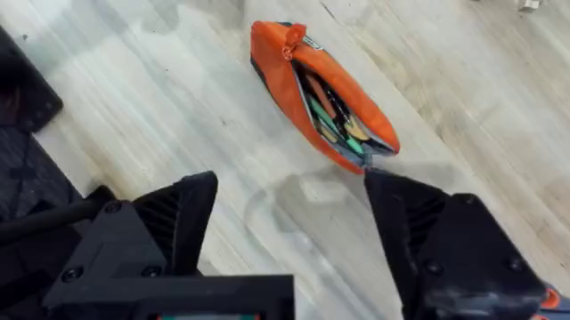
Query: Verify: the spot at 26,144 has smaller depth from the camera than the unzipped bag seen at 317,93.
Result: no
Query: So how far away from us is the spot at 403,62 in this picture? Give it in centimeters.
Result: approx. 43.6 centimeters
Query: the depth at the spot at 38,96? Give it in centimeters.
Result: approx. 47.8 centimeters
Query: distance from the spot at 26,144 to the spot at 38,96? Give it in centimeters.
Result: approx. 130.9 centimeters
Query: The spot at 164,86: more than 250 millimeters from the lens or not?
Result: yes
